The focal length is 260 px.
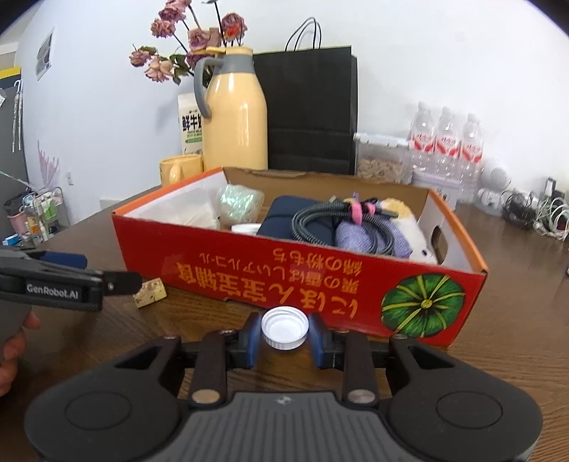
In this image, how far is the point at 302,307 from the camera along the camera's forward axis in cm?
19.5

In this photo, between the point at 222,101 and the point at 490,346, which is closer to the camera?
the point at 490,346

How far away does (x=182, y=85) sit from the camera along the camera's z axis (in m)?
0.696

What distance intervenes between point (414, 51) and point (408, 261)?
2.052 feet

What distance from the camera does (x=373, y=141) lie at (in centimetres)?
47.5

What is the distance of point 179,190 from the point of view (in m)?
0.318

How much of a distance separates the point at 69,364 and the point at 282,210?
241 mm

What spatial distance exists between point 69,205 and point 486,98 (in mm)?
2135

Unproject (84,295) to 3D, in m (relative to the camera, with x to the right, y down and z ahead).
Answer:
(-0.129, 0.025, 0.133)

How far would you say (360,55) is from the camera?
0.496 metres

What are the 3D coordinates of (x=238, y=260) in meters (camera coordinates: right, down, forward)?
(-0.034, 0.003, 0.192)

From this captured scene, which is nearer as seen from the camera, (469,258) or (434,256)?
(469,258)

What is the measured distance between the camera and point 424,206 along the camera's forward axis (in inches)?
12.96

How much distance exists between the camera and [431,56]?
1.401 feet

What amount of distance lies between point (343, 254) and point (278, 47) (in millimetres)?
686

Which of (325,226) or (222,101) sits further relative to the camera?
(222,101)

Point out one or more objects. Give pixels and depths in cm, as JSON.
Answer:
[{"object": "white cap", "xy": [285, 328], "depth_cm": 12.8}, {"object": "red box", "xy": [320, 274], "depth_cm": 17.4}]

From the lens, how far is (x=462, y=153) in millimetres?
477
